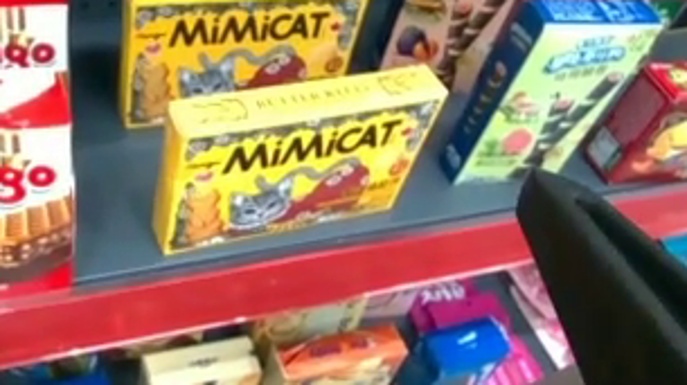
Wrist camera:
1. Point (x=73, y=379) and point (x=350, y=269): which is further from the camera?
Point (x=73, y=379).
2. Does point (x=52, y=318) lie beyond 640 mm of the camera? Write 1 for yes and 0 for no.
0
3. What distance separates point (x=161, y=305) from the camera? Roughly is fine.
About 462 mm.
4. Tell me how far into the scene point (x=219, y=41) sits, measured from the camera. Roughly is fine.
About 528 mm.
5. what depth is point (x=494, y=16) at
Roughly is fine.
About 626 mm.
